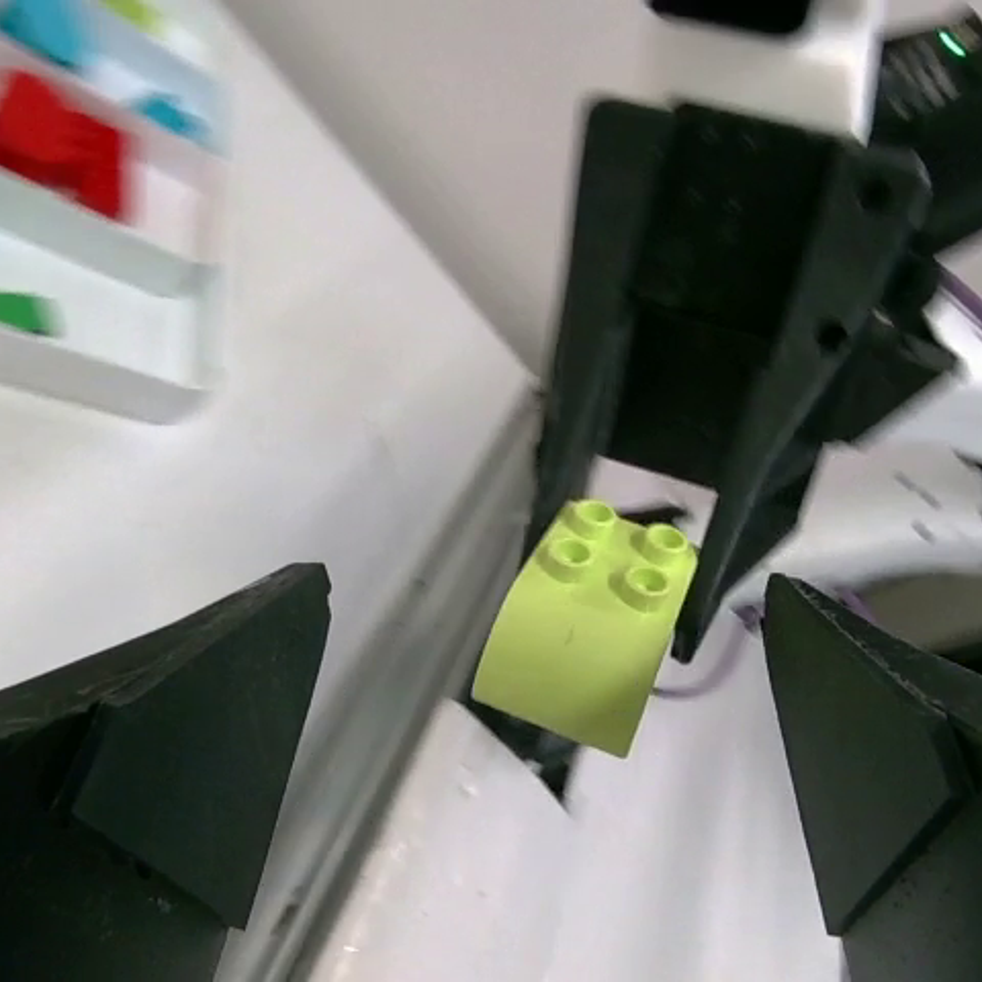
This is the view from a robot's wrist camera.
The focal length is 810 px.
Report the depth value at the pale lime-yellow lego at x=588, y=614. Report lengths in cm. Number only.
16
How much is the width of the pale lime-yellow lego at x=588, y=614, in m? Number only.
0.03
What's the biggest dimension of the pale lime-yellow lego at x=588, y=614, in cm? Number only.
5
